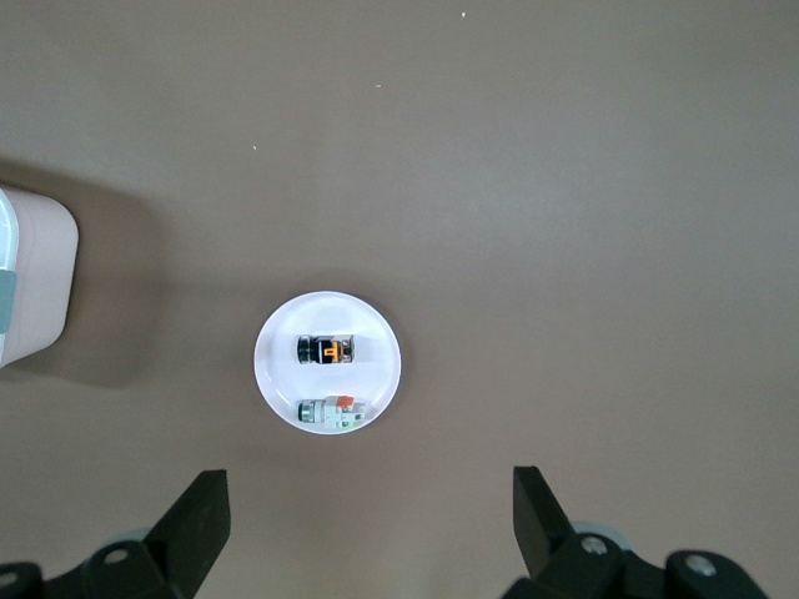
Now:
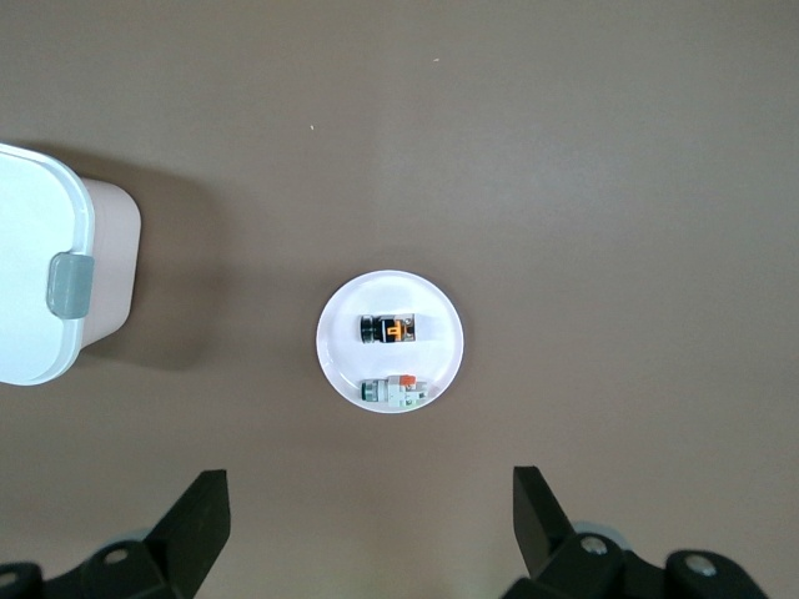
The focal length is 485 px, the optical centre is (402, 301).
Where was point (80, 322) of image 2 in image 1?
[3, 337]
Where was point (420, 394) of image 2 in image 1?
[356, 416]
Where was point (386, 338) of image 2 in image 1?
[322, 359]
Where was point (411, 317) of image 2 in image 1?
[349, 338]
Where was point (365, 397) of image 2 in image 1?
[301, 418]
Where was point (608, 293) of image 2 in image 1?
[545, 318]
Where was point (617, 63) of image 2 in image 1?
[553, 95]
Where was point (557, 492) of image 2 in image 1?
[494, 515]
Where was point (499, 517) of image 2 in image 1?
[438, 540]
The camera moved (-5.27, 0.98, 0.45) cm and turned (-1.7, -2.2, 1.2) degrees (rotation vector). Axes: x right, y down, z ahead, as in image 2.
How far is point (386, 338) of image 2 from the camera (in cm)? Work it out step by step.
Same point in image 1: (322, 359)
Lens distortion: small
Without the rotation = (322, 359) rotated by (1.7, 2.2, -1.2) degrees = (342, 346)
Shift in x = 342 - 386 = -44 px
Pixels from centre = 342 - 402 = -60 px
Depth = (focal length * move right - pixels from centre * move ahead) / shift = (485 * (-5.27) - (-60) * 0.45) / (-44) = (-2555.95 - (-27)) / (-44) = -2528.95 / (-44) = 57.5 cm
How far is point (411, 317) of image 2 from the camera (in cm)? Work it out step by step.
Same point in image 1: (349, 338)
Lens distortion: small
Without the rotation = (349, 338) rotated by (1.7, 2.2, -1.2) degrees = (368, 324)
Shift in x = 368 - 411 = -43 px
Pixels from centre = 368 - 402 = -34 px
Depth = (focal length * move right - pixels from centre * move ahead) / shift = (485 * (-5.27) - (-34) * 0.45) / (-43) = (-2555.95 - (-15.3)) / (-43) = -2540.65 / (-43) = 59.1 cm
